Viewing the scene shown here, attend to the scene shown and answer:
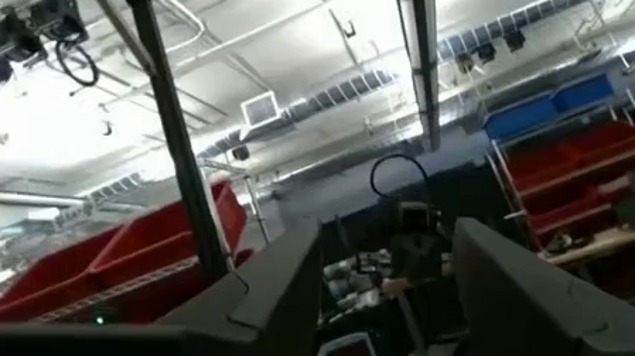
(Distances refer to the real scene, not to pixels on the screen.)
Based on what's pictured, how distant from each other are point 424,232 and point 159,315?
63.10 inches

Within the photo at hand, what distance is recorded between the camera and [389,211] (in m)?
0.74

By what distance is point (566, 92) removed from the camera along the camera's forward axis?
12.002 feet

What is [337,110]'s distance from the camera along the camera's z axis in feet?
15.72

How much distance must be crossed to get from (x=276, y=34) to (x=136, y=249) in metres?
2.16

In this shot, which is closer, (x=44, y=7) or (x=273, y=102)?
(x=44, y=7)

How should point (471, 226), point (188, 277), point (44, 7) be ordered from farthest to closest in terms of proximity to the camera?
1. point (44, 7)
2. point (188, 277)
3. point (471, 226)

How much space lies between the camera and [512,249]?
0.09 metres

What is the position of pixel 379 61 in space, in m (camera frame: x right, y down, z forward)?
(0.601, -1.120, 4.303)

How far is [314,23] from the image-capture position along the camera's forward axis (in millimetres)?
3564

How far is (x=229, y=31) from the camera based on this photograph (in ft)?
11.07

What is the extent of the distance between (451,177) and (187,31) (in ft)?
9.54

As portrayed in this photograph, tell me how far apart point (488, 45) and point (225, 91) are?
2.72 meters

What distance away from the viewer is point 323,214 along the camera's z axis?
5.23m

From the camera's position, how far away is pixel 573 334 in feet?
0.20

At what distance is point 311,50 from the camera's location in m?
3.91

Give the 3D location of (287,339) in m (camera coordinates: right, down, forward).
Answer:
(-0.004, 0.025, 0.071)

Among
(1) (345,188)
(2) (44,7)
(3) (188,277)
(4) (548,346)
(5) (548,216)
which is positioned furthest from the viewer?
(1) (345,188)

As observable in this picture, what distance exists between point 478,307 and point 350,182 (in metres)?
5.15

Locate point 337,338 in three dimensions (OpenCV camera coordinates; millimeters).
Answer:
(124, 958, 2779)

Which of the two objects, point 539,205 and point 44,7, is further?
point 539,205

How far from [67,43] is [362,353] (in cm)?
261.0

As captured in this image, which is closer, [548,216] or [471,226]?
[471,226]
